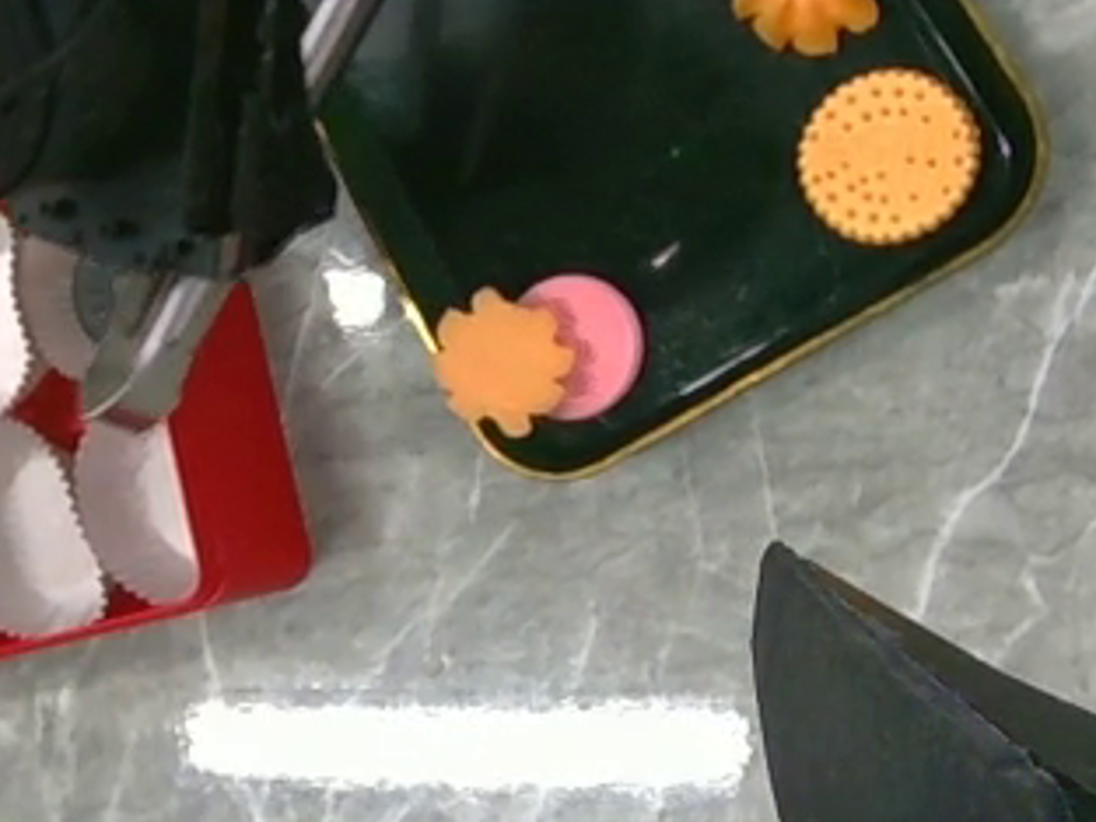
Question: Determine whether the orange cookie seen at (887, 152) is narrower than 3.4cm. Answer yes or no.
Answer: No.

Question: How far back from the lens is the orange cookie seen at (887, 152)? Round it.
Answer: 38cm.

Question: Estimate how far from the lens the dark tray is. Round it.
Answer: 44cm.

